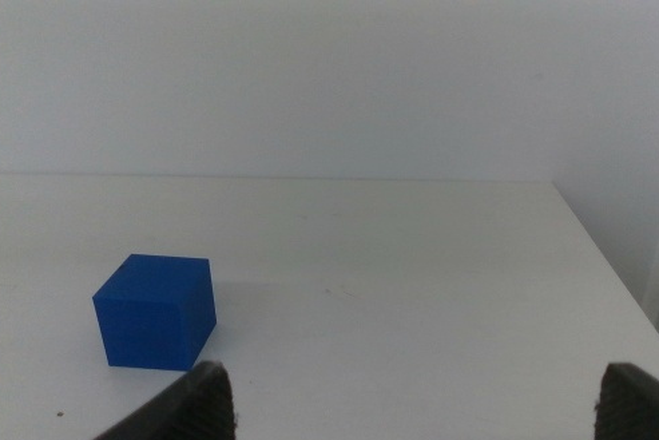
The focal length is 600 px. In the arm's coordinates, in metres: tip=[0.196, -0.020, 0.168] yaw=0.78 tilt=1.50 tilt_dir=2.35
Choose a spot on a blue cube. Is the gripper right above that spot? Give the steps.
Blue cube: at (153, 301)
Going straight down, the gripper lands: below the image
Gap right in the image ≈ -0.138 m
Gap up in the image ≈ 0.206 m
Image right, in the arm's axes = (cos(yaw), sin(yaw)) = (cos(0.78), sin(0.78)) = (0.711, 0.703)
Image up, in the arm's axes = (-sin(yaw), cos(yaw)) = (-0.703, 0.711)
Move = gap right · image right + gap up · image up = -0.138 · (0.711, 0.703) + 0.206 · (-0.703, 0.711) = (-0.243, 0.049) m
Goal = tip + move = (0.196, -0.020) + (-0.243, 0.049) = (-0.047, 0.029) m
Length of the move = √((-0.243)² + 0.049²) = 0.248 m
Lined up (within 0.02 m)? 0.248 ≥ 0.02, so no
